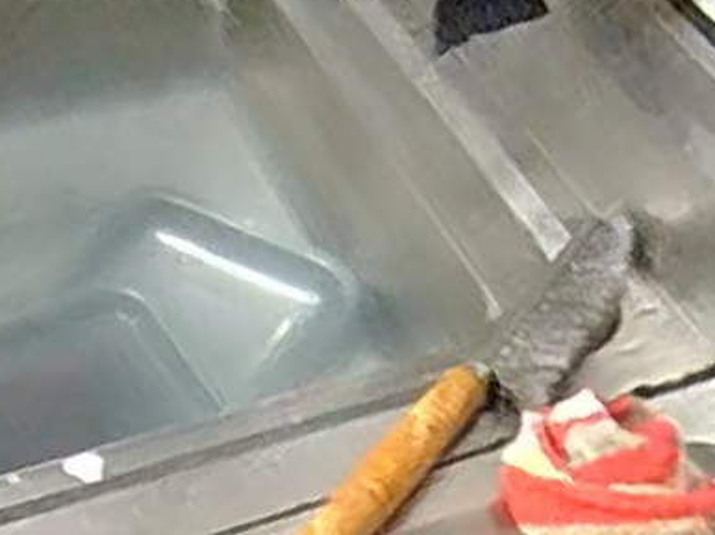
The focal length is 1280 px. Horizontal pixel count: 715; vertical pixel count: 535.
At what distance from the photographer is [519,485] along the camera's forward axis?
0.604 metres

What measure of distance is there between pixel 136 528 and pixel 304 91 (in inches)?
23.41

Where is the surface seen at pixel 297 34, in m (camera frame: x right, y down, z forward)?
(-0.052, -0.199, 1.101)

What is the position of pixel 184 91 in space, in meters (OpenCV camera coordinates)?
(-0.153, -0.155, 1.135)

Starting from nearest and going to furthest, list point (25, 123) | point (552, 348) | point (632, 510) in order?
point (632, 510) → point (552, 348) → point (25, 123)

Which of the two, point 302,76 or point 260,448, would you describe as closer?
point 260,448

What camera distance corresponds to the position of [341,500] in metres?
0.579

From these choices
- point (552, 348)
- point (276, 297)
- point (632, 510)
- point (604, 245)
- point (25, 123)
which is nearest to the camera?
point (632, 510)

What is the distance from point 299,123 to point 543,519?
0.597 metres

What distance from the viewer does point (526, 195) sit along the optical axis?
94.6cm

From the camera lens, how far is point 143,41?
3.619ft

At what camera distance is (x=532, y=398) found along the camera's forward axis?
646 mm

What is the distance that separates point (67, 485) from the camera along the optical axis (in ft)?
1.988

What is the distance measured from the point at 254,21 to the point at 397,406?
21.64 inches

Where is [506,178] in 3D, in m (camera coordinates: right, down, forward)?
(0.109, -0.065, 0.945)

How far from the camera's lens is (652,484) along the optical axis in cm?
58.5

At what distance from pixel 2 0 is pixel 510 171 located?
0.425 m

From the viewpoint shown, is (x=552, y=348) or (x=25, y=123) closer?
(x=552, y=348)

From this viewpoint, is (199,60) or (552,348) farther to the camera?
(199,60)

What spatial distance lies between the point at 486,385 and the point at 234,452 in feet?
0.435

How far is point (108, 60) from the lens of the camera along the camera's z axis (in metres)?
1.097

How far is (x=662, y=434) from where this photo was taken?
24.81 inches

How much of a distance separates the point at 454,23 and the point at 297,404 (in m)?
0.243
